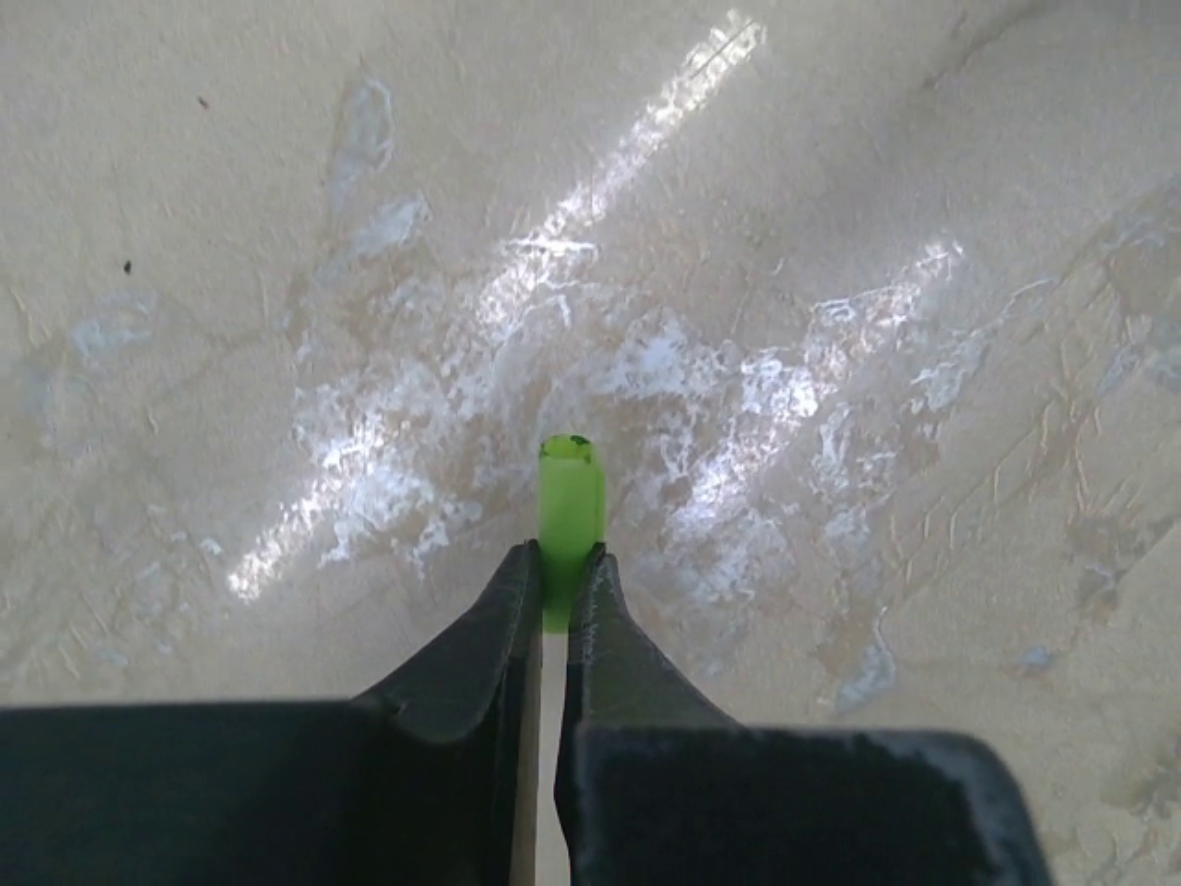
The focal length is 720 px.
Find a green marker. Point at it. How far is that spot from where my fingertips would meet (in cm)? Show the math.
Where the fingertips would meet: at (562, 568), depth ≈ 14.8 cm
Green marker: at (572, 480), depth ≈ 13.4 cm
Ahead = object depth - fingertip depth = 13.4 - 14.8 = -1.4 cm
Right of the fingertips ≈ 0.3 cm
Down from the fingertips ≈ -1.8 cm
Total distance = √(ahead² + right² + down²) = √((-1.4)² + 0.3² + (-1.8)²) = 2.3 cm
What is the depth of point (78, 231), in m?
0.169
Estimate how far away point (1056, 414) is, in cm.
18.5
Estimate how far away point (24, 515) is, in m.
0.177
